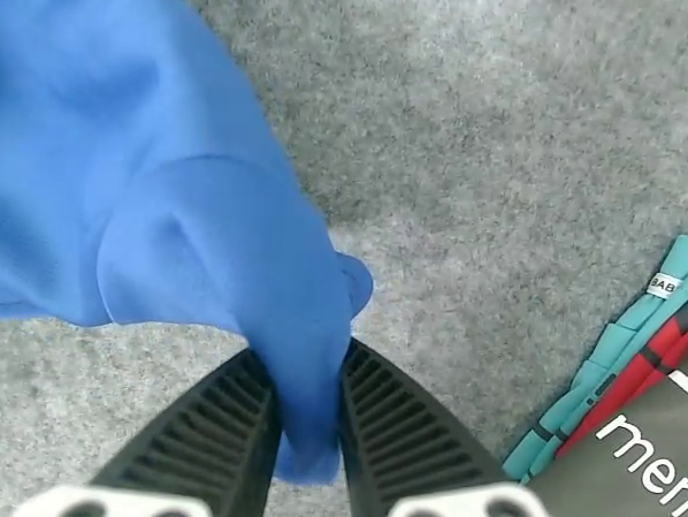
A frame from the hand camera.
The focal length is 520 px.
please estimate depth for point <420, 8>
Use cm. 19.8 centimeters or so.
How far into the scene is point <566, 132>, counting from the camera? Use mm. About 213 millimeters from the camera.
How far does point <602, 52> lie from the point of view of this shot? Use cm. Around 20.6 centimeters.
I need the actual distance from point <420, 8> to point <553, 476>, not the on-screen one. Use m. Roughly 0.186 meters in a straight line.
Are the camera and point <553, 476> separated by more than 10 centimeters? Yes.
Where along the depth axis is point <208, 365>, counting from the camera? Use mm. About 228 millimeters from the camera.
